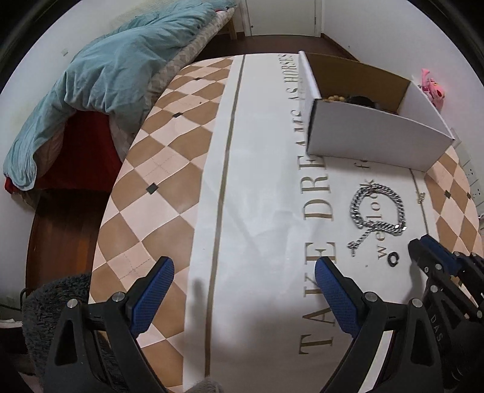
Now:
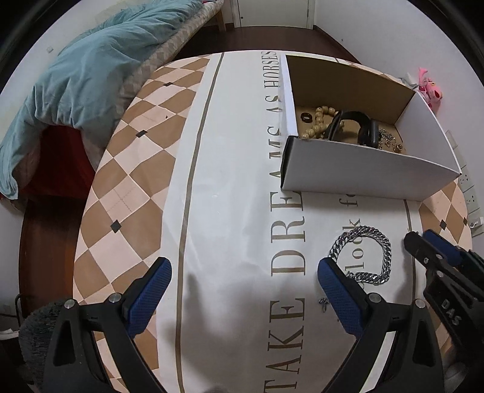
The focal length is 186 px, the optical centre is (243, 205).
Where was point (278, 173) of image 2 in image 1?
[303, 142]
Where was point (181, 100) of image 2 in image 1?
[211, 90]
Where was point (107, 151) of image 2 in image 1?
[143, 130]
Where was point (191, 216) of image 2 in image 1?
[229, 174]
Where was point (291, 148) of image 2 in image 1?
[315, 109]
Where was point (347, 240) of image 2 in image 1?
[365, 195]
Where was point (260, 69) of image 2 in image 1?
[279, 69]
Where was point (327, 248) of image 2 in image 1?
[349, 199]
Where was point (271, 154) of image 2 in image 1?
[295, 129]
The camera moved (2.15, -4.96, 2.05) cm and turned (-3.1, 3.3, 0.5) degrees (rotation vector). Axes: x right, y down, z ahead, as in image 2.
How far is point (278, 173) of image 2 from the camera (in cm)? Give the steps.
Same point in image 1: (303, 142)
Lens distortion: too large to triangulate
Depth ~ 16.5 cm
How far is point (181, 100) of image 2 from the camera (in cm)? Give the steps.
Same point in image 1: (211, 90)
Lens distortion: too large to triangulate
Depth ~ 21.9 cm
